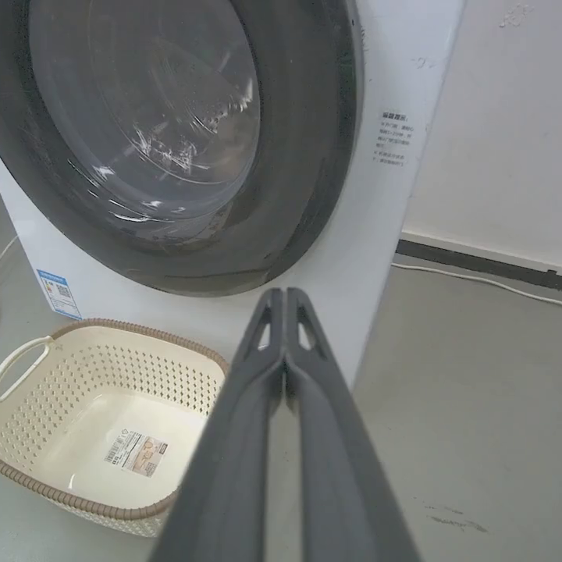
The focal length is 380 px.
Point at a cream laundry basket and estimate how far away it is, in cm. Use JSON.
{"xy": [87, 432], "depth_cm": 60.2}
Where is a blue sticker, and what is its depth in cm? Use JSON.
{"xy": [56, 286], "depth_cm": 70.3}
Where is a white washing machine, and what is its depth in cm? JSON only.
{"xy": [202, 127], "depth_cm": 44.8}
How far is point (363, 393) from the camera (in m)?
0.690
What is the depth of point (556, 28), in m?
0.649
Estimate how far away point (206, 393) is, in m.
0.598
